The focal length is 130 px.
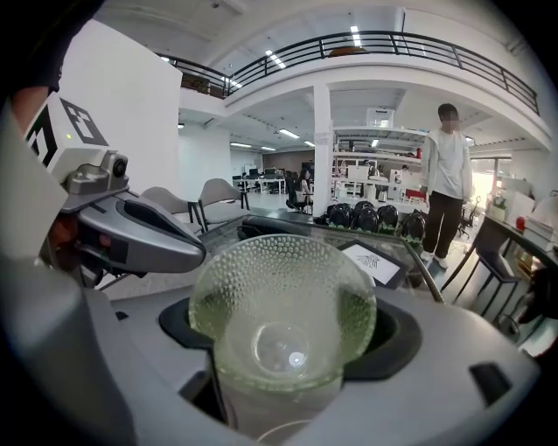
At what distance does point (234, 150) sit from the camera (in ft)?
17.655

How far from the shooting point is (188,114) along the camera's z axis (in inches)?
99.54

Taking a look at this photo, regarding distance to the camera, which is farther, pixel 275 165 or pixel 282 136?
pixel 275 165

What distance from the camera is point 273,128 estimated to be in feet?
14.174

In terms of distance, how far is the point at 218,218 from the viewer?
3.793 feet

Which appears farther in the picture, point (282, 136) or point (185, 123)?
point (282, 136)

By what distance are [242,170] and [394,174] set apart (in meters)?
6.769

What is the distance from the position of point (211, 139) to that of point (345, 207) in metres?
4.654

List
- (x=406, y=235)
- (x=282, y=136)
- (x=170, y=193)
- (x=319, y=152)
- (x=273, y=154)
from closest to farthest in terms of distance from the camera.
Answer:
1. (x=170, y=193)
2. (x=406, y=235)
3. (x=319, y=152)
4. (x=282, y=136)
5. (x=273, y=154)

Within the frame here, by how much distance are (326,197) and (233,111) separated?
9.839 feet

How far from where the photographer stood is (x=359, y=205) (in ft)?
5.803

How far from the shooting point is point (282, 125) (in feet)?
13.500

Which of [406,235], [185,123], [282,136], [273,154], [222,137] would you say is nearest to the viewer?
[406,235]

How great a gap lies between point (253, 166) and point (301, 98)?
4355 millimetres

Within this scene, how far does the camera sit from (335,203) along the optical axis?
7.105 feet

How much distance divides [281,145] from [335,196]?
4127mm

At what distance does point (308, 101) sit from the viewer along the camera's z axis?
7.270 feet

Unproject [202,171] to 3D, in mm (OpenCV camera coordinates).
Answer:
(-2529, -1670, 3874)

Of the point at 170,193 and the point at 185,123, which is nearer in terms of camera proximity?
the point at 170,193

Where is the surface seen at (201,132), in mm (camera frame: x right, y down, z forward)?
(-2511, -2888, 3424)

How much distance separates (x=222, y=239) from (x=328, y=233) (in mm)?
330

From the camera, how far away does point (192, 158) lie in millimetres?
3498

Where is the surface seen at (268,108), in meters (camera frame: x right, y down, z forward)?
(-0.310, -3.003, 2.802)
